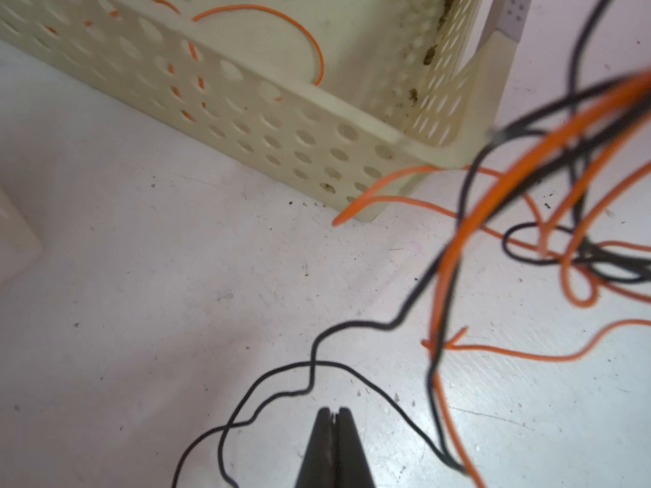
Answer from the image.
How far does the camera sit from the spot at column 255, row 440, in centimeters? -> 14 cm.
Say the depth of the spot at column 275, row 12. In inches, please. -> 8 in.
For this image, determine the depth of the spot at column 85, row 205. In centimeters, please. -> 16 cm.
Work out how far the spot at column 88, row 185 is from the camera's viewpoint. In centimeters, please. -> 16 cm.
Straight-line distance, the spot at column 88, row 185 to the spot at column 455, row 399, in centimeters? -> 22 cm.
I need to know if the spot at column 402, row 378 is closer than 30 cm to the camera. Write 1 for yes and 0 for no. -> 1
